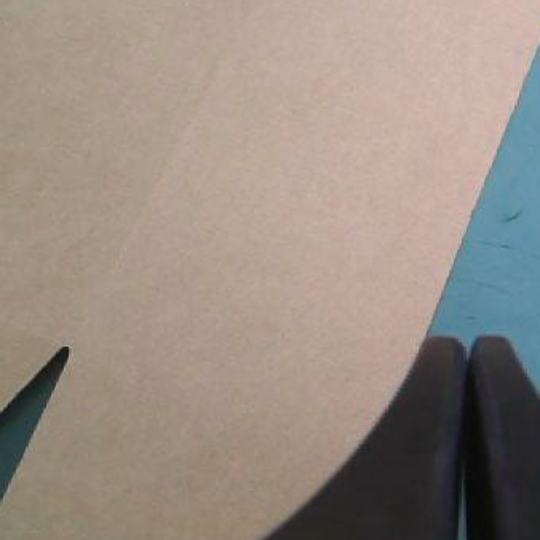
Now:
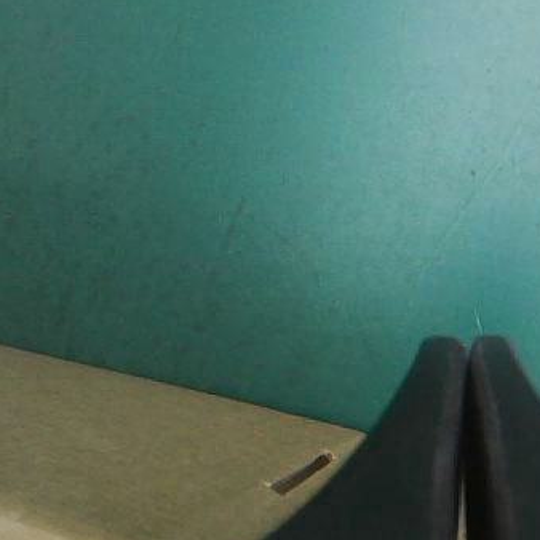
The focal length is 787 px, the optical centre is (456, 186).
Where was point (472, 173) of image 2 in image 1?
out of view
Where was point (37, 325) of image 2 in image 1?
out of view
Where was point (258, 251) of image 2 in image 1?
out of view
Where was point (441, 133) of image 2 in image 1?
out of view
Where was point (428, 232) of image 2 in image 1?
out of view
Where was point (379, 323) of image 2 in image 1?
out of view
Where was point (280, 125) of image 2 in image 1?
out of view
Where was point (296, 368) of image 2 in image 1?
out of view
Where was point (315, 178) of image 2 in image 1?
out of view
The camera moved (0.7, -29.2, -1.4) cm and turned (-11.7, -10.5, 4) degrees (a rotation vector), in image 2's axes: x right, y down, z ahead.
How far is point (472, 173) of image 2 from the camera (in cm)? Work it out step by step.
In image 1: out of view, so can't triangulate
Depth by eye ≈ 29.4 cm
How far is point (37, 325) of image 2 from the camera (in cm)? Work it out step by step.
In image 1: out of view, so can't triangulate
Depth by eye ≈ 30.1 cm
